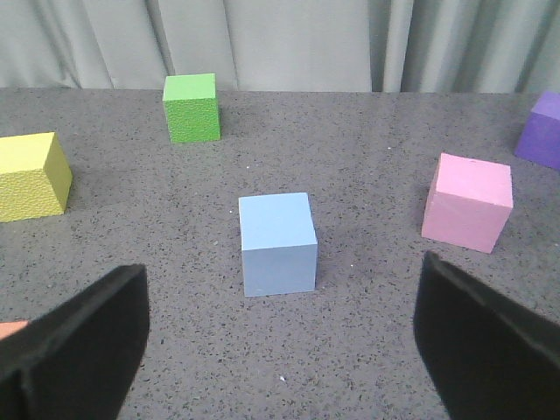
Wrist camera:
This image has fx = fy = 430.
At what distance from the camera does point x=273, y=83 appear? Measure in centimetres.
About 63.6 cm from the camera.

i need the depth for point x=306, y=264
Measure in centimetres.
The depth is 34.4 cm.

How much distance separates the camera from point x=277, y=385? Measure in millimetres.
308 mm from the camera.

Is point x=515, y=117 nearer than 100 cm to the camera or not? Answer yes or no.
yes

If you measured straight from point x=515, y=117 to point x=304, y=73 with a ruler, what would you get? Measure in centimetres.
Somewhere around 29.1 cm.

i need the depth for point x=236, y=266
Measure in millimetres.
389 mm, roughly.

